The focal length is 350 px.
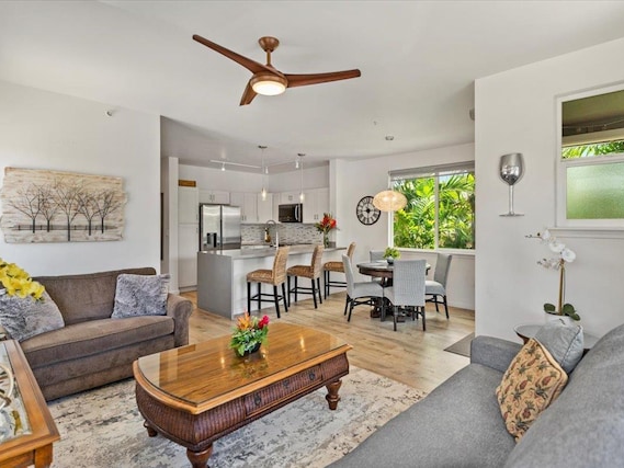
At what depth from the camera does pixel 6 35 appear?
252 cm

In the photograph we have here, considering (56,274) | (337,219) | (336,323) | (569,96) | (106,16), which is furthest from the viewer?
(337,219)

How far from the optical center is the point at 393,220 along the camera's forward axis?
6719mm

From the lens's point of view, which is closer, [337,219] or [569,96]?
[569,96]

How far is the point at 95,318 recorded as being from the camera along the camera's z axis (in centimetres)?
329

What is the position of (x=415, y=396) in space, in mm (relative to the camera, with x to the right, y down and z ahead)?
(796, 1252, 2693)

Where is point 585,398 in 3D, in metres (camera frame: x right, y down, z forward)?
(0.73, 0.44, 0.93)

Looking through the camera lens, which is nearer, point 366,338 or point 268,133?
point 366,338

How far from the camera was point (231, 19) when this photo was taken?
2.29 meters

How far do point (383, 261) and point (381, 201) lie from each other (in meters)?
0.98

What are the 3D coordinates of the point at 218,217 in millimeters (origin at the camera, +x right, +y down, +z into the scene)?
(-2045, -362, 7686)

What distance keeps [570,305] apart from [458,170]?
3470mm

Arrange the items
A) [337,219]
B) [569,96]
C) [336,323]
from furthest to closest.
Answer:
1. [337,219]
2. [336,323]
3. [569,96]

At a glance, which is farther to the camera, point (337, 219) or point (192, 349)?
point (337, 219)

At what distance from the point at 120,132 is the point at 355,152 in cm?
397

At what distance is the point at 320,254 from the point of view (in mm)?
5531

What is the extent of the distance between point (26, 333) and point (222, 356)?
1609mm

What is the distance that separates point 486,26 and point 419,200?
415 centimetres

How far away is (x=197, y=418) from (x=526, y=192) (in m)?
3.04

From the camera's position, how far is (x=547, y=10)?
7.25ft

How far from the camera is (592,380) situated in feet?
3.43

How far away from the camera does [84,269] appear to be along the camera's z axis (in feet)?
12.4

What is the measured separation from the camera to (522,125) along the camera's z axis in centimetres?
304
